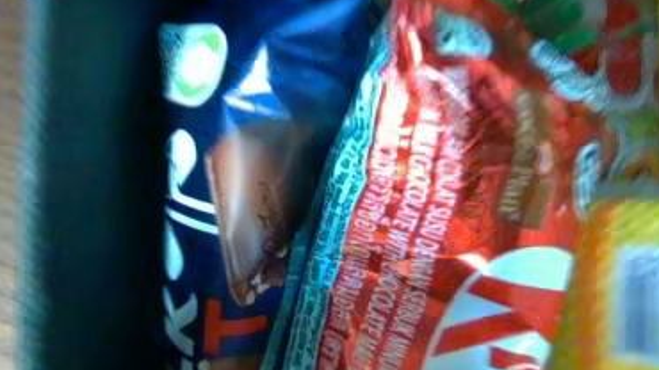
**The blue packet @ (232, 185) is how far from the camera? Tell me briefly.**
Depth: 76 millimetres.

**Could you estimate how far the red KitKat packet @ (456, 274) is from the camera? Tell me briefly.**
The depth is 62 millimetres.

